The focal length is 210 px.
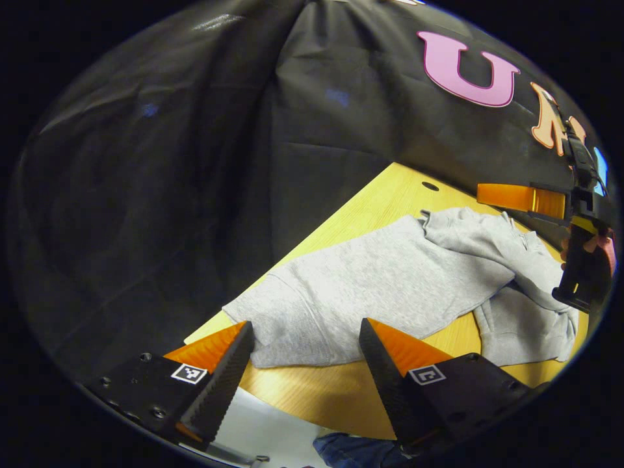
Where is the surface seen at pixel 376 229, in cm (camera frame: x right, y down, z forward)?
(9.6, -0.9, 30.1)

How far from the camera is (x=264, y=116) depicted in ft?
1.70

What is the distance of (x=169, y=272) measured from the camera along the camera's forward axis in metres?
0.43

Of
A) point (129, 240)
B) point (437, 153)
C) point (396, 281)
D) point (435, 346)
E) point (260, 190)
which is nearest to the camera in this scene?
point (435, 346)

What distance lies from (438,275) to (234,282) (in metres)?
0.67

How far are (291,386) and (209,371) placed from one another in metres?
0.09

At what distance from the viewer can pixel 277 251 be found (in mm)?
855

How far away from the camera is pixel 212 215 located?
1.699 ft

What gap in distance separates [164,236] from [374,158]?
1.981 feet

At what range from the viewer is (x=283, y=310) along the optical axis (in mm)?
170

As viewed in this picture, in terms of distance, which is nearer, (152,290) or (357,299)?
(357,299)

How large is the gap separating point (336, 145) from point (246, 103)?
0.29 m

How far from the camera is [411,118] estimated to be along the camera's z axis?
0.43 m

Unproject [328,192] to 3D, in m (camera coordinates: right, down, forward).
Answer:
(0.053, -0.149, 0.648)

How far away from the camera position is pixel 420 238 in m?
0.27

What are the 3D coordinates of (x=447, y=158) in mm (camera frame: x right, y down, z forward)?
(390, -249, 469)

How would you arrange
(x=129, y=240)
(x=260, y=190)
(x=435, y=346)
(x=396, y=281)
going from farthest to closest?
(x=260, y=190) → (x=129, y=240) → (x=396, y=281) → (x=435, y=346)

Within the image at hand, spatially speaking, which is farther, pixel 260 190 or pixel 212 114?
pixel 260 190

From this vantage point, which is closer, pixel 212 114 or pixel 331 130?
pixel 212 114

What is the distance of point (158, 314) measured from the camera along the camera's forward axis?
0.42 m

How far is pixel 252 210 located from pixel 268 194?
0.298ft

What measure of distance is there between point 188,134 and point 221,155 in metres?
0.13

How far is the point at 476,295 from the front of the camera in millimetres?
195
